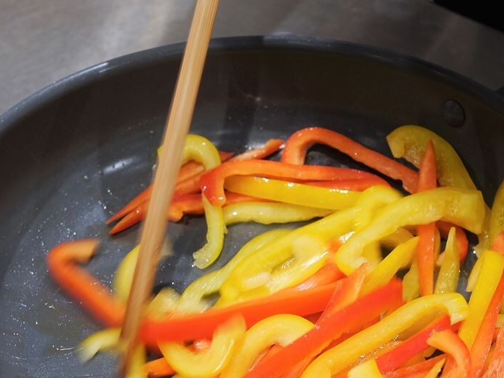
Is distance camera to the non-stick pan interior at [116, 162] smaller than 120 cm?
yes
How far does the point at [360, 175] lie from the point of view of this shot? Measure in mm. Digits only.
671
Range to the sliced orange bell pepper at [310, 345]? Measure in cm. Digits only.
59.4
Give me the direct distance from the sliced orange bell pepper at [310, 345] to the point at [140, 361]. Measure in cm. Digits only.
6.5
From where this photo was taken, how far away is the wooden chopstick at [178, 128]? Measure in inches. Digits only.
23.5
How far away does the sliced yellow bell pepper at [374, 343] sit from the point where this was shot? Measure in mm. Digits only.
601
